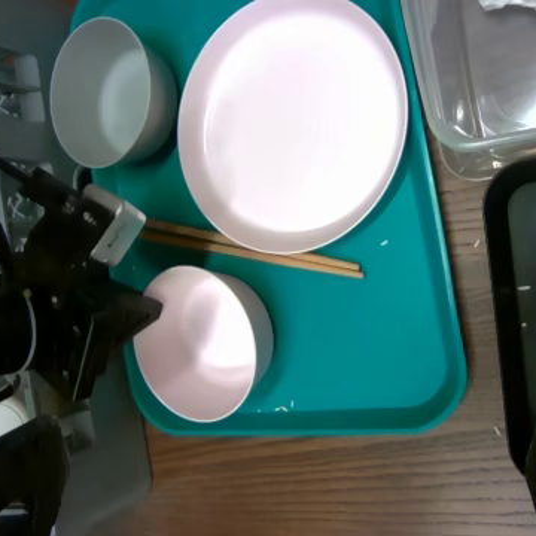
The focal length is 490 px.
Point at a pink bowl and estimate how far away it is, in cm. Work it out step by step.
Position in the image: (204, 347)
Endpoints: (186, 419), (219, 274)
Size in the image = sqrt((219 - 186)**2 + (419 - 274)**2) = 149 px
Actual size ~ 12.0 cm
Distance from the camera = focal length * actual size / size in the image = 490 * 12.0 / 149 = 39.5 cm
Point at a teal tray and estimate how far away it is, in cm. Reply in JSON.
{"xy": [367, 374], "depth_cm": 35.1}
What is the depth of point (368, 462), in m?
0.360
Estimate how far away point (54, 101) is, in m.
0.417
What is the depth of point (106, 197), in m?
0.300
